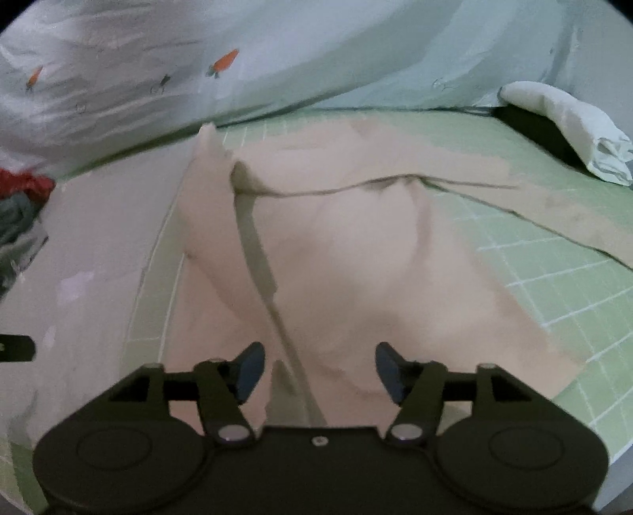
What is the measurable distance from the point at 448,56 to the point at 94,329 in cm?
72.8

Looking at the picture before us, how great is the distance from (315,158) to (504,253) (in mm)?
266

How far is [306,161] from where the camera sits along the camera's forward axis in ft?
1.23

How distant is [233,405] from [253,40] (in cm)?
56.8

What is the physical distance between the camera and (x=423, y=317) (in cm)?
20.6

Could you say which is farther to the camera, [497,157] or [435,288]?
[497,157]

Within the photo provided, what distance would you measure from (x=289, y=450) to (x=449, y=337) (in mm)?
171

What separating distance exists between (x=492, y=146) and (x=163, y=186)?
0.55 meters

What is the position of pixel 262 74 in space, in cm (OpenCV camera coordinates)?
(-11.3, -36.5, 43.9)

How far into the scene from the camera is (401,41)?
0.42 meters

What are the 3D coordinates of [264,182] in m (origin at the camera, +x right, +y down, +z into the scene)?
(-0.072, -0.112, 0.336)

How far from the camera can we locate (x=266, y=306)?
0.21 meters

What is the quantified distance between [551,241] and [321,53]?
47.7 cm

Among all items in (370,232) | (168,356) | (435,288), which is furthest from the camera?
(370,232)

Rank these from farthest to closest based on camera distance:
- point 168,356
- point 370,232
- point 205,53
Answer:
point 205,53 → point 370,232 → point 168,356

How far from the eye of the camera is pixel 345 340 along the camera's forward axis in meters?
0.20

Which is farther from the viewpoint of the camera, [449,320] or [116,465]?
[449,320]

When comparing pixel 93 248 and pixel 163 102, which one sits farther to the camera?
pixel 163 102

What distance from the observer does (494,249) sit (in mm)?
253

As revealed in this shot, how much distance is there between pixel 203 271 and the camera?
9.63 inches

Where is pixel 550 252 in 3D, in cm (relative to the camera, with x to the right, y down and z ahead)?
(23.7, -2.5, 24.5)

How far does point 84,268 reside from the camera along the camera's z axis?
27.1cm

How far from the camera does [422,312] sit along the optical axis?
0.21 metres
